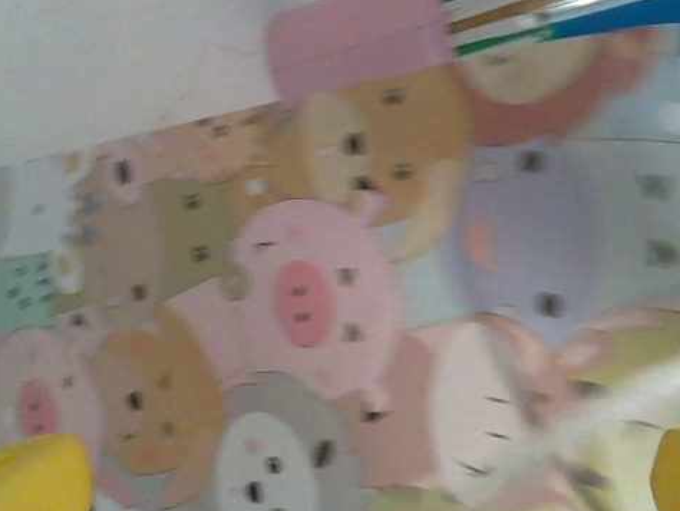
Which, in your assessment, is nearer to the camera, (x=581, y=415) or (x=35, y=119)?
(x=581, y=415)

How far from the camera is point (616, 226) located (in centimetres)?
13.8

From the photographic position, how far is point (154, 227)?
20.7 centimetres

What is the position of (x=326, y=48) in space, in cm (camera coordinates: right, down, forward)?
(-1.1, -16.9, 45.7)

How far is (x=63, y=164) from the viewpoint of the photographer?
0.228 meters

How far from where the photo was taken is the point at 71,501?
9.2 cm

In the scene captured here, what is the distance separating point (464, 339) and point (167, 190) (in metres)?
0.119

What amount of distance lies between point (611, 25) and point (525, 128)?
2.570 ft

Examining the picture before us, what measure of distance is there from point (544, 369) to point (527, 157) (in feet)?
0.184

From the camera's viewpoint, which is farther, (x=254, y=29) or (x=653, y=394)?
(x=254, y=29)

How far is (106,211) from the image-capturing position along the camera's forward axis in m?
0.217

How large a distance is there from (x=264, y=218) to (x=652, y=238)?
4.49 inches

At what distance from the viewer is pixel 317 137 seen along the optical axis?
0.179m

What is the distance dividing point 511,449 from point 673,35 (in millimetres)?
112

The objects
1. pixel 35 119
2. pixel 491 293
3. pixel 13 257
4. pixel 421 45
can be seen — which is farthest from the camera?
pixel 421 45

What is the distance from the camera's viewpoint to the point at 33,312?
23.1cm

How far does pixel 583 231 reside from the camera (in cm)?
14.2

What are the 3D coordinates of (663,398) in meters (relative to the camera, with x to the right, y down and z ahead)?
(0.077, 0.034, 0.131)

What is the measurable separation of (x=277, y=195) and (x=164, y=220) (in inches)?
1.89

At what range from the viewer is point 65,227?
22.6cm

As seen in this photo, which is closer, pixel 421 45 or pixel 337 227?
pixel 337 227

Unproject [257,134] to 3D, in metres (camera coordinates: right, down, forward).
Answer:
(-0.027, -0.041, 0.189)

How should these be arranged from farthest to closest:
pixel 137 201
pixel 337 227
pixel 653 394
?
pixel 137 201, pixel 337 227, pixel 653 394
